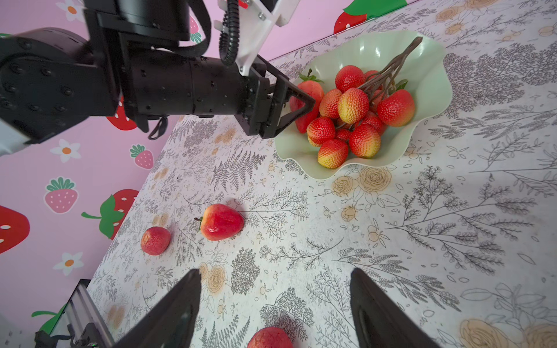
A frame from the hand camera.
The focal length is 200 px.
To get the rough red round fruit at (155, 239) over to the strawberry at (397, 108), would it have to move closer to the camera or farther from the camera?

closer

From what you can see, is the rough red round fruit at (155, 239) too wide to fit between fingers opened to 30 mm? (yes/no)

yes

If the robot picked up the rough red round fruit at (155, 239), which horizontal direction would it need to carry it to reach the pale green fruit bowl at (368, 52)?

right

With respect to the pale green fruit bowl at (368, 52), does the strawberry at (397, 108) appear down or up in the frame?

down

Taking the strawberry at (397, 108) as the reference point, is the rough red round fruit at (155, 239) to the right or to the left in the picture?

left

